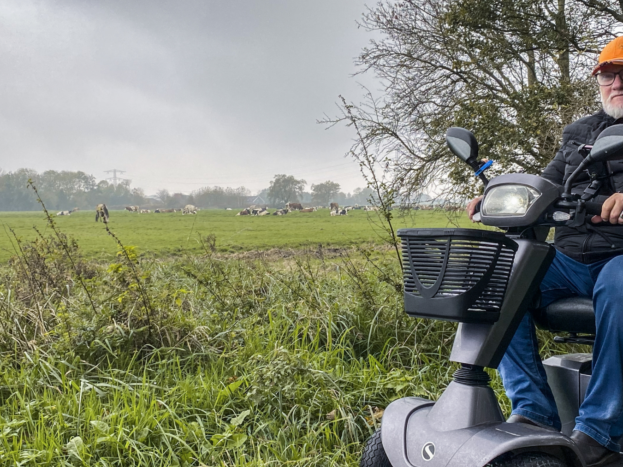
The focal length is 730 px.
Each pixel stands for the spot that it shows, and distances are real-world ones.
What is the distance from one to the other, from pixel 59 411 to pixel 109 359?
82 cm

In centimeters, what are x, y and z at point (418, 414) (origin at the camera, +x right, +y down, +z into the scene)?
(35, 60, 237)

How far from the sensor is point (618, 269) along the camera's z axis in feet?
7.95

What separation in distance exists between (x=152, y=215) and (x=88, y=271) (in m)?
3.55

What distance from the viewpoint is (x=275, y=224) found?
35.4 feet

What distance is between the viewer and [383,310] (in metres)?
4.43

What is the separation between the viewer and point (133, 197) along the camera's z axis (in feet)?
31.1

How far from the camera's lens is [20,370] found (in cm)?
364

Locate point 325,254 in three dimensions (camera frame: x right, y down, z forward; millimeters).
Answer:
(123, 180, 6084)

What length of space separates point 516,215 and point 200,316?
2.65 meters

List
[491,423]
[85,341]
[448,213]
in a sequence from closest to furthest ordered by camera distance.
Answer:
[491,423] < [85,341] < [448,213]

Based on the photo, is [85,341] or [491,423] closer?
[491,423]

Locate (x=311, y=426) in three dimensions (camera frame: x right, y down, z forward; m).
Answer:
(0.00, 0.84, 3.13)

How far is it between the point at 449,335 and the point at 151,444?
207cm

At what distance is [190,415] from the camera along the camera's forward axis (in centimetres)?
321

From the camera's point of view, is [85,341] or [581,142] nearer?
[581,142]

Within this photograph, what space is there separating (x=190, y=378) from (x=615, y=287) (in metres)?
2.03

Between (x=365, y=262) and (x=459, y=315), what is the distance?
320 cm

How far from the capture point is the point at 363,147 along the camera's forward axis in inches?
190

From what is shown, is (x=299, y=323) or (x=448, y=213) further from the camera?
(x=448, y=213)

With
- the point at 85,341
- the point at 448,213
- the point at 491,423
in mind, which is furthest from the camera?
the point at 448,213

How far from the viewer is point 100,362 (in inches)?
150

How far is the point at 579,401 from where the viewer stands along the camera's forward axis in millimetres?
2666
